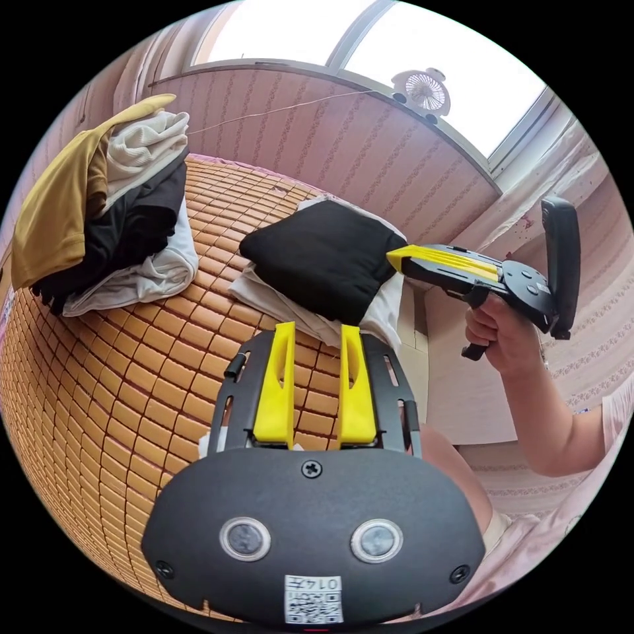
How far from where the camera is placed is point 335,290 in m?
0.28

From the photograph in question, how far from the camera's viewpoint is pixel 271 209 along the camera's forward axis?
1.379 feet

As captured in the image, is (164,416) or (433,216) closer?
(164,416)

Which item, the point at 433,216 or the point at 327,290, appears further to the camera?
the point at 433,216

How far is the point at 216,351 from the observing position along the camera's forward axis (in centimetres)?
24.6

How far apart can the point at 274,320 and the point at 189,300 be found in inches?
5.81

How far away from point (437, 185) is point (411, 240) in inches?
19.92

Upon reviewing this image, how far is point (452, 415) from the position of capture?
96.6 centimetres

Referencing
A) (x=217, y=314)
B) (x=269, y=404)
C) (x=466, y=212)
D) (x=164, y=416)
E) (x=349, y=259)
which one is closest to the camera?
(x=269, y=404)

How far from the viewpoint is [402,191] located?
1021mm

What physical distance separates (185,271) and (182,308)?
6.0 cm

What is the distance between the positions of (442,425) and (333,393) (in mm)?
1256

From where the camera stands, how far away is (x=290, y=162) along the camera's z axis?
1.01 m

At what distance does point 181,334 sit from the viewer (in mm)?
234

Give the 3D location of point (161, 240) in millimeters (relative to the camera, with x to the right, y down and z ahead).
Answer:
(-257, -135, 221)

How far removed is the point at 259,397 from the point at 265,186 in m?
0.60

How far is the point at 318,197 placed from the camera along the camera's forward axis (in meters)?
0.49

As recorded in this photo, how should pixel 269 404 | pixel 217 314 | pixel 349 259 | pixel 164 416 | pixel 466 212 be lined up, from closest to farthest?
pixel 269 404 → pixel 164 416 → pixel 217 314 → pixel 349 259 → pixel 466 212

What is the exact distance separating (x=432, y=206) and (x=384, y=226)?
102.5 centimetres

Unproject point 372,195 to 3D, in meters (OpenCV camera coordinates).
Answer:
(0.381, -0.911, 1.110)

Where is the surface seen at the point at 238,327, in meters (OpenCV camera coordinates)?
(-0.123, 0.006, 0.272)

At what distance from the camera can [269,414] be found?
6.7 cm

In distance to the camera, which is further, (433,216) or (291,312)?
(433,216)
